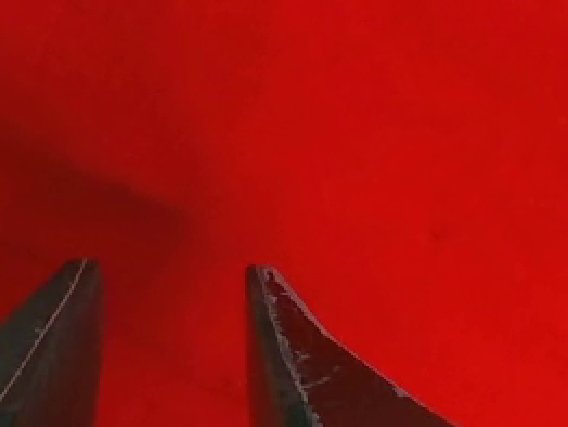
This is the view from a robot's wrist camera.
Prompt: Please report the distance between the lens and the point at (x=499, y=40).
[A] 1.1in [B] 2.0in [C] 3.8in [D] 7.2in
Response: D

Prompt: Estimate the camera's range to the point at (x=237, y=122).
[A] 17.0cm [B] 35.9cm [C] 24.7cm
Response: A

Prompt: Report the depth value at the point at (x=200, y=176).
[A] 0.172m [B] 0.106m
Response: A

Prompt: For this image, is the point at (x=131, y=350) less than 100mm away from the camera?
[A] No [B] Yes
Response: A

